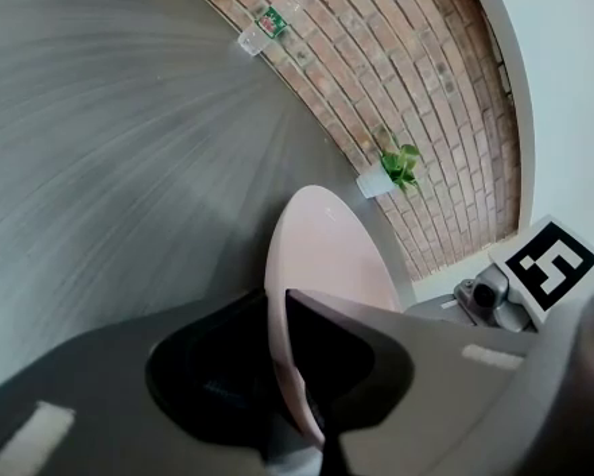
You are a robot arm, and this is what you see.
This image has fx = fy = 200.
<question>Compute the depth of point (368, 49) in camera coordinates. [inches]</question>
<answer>16.7</answer>
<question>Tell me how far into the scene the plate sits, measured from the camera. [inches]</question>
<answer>7.7</answer>
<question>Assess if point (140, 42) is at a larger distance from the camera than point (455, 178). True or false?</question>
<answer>False.</answer>
